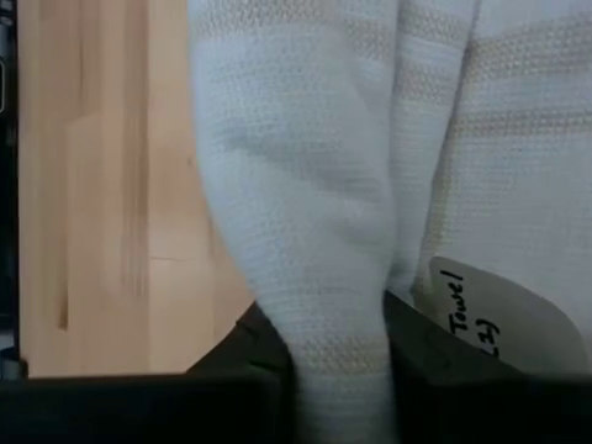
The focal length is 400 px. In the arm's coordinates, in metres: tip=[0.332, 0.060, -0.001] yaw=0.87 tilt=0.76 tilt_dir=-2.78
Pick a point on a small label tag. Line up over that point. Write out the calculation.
Small label tag: pixel (489, 312)
Where the gripper would land: (349, 285)
Offset right in the image: about 0.037 m
Offset up in the image: about -0.002 m
Image right, in the arm's axes = (cos(yaw), sin(yaw)) = (cos(0.87), sin(0.87)) = (0.645, 0.764)
Image up, in the arm's axes = (-sin(yaw), cos(yaw)) = (-0.764, 0.645)
Move = offset right * image right + offset up * image up = 0.037 * (0.645, 0.764) + (-0.002) * (-0.764, 0.645) = (0.025, 0.027) m
Goal = tip + move = (0.332, 0.060) + (0.025, 0.027) = (0.357, 0.087) m
Length of the move = sqrt(0.025^2 + 0.027^2) = 0.037 m
Already lined up (within 0.02 m)? 0.037 >= 0.02, so no
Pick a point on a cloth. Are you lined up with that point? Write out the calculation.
Cloth: pixel (450, 128)
Where the gripper would land: (349, 285)
Offset right in the image: about 0.028 m
Offset up in the image: about 0.042 m
Image right, in the arm's axes = (cos(yaw), sin(yaw)) = (cos(0.87), sin(0.87)) = (0.645, 0.764)
Image up, in the arm's axes = (-sin(yaw), cos(yaw)) = (-0.764, 0.645)
Move = offset right * image right + offset up * image up = 0.028 * (0.645, 0.764) + 0.042 * (-0.764, 0.645) = (-0.014, 0.048) m
Goal = tip + move = (0.332, 0.060) + (-0.014, 0.048) = (0.318, 0.108) m
Length of the move = sqrt((-0.014)^2 + 0.048^2) = 0.050 m
Lined up (within 0.02 m)? 0.050 >= 0.02, so no
